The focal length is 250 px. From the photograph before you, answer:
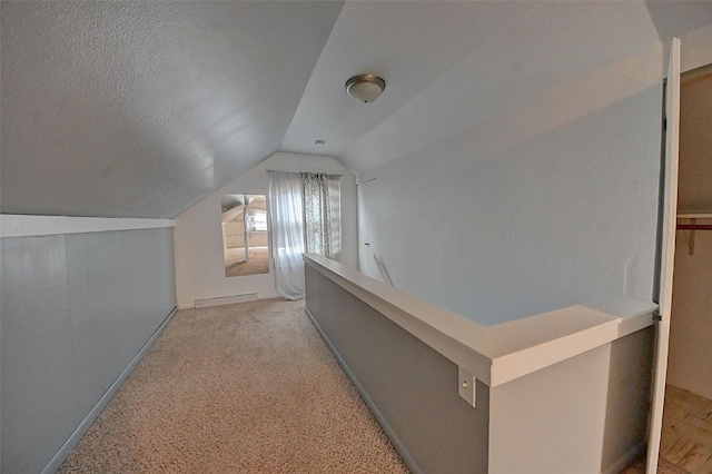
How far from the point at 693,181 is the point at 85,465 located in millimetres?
3692

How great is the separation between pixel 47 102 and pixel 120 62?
21 cm

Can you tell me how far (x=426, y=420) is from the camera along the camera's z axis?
1.00m

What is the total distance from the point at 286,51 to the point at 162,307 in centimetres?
297

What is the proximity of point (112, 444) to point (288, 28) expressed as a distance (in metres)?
2.24

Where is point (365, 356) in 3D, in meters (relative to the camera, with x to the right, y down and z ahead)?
(0.06, 0.74, 1.54)

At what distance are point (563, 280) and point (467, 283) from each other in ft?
2.55

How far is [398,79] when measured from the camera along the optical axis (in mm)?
1786

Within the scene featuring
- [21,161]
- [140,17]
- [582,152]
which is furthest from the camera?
[582,152]

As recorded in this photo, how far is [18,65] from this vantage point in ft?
1.79

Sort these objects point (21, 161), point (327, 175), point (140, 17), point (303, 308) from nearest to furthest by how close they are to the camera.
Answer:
point (140, 17)
point (21, 161)
point (303, 308)
point (327, 175)

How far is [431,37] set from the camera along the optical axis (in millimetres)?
1353

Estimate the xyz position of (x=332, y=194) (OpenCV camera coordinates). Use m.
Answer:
(-0.40, -0.72, 4.16)

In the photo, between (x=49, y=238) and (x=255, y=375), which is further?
(x=255, y=375)

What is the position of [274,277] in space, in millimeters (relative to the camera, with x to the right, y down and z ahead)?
(-1274, 633, 3863)

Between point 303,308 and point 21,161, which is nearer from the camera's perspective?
point 21,161

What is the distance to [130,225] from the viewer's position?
213 centimetres

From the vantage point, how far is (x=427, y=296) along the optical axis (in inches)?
111

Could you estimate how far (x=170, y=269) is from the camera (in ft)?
10.4

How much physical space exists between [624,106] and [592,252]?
0.76 meters

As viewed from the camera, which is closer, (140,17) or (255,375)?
(140,17)

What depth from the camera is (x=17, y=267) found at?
1.05 meters

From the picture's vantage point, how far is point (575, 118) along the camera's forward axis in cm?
146
